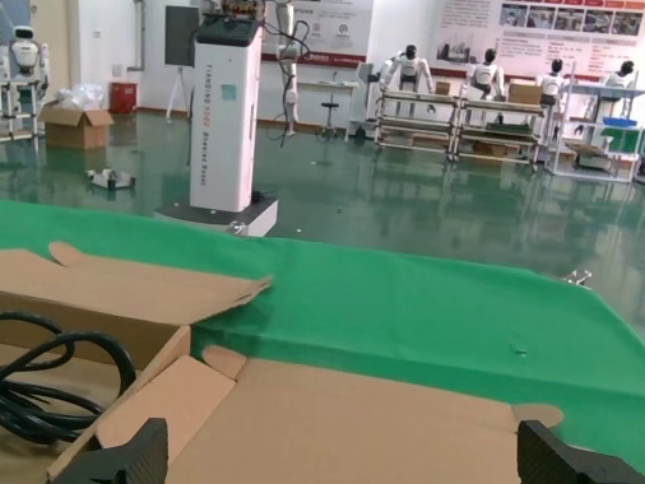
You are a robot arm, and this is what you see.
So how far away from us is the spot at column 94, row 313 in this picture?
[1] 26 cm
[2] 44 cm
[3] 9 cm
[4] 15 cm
2
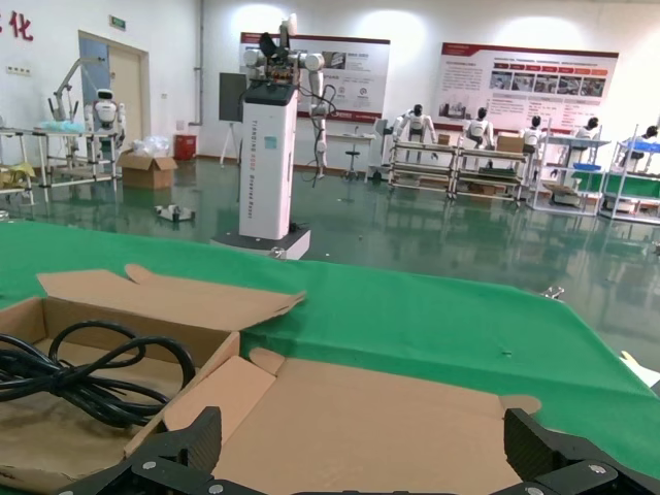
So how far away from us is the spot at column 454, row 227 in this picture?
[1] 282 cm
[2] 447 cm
2
